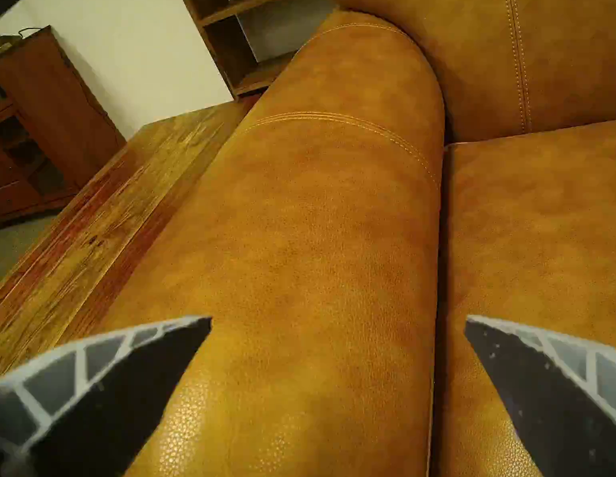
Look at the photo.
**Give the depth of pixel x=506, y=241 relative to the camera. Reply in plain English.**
The depth of pixel x=506, y=241 is 355 mm.

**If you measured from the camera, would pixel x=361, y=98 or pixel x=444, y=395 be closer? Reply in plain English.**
Comparing pixel x=361, y=98 with pixel x=444, y=395, the nearer to the camera is pixel x=444, y=395.

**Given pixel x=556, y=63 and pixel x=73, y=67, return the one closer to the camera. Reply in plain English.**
Between pixel x=556, y=63 and pixel x=73, y=67, the one closer to the camera is pixel x=556, y=63.

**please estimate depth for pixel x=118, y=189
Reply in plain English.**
Looking through the camera, pixel x=118, y=189 is about 967 mm away.

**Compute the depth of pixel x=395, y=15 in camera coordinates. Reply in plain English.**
The distance between the lens and pixel x=395, y=15 is 548 mm.

